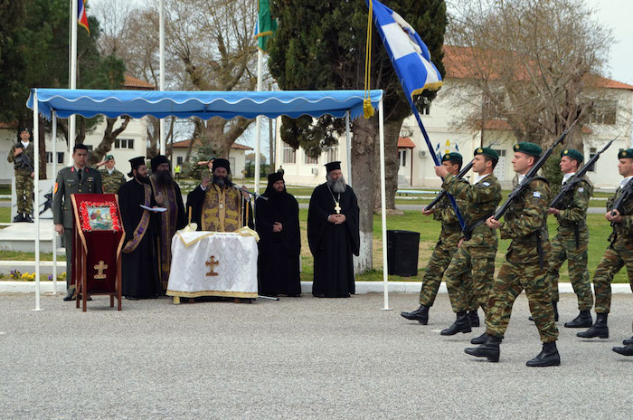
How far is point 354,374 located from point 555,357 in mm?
1837

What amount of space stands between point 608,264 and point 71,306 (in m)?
6.50

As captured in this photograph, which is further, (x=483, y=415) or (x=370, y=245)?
(x=370, y=245)

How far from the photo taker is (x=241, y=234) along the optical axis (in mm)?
10812

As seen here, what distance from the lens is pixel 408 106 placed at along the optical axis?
14008 millimetres

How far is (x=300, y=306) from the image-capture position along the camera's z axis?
10594mm

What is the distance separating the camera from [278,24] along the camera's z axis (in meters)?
14.2

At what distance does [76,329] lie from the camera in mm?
8562

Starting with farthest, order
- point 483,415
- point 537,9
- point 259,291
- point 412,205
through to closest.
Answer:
1. point 412,205
2. point 537,9
3. point 259,291
4. point 483,415

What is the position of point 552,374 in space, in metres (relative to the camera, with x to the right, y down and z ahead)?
(1.98, 1.38, 6.75)

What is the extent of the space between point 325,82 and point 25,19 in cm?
2465

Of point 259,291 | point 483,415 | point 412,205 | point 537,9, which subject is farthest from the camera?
point 412,205

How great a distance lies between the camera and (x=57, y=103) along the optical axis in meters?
10.9

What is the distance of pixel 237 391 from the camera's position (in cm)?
599

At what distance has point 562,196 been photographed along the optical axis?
887cm

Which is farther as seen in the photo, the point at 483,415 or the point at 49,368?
the point at 49,368

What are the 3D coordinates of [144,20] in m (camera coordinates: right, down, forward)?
(-8.95, -9.85, 41.91)

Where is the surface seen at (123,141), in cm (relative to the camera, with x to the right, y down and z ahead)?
(-1454, -514, 6072)

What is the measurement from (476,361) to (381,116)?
4123 mm

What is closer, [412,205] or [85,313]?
[85,313]

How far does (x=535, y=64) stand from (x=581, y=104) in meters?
2.43

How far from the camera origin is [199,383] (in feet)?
20.4

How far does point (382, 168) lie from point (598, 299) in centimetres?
316
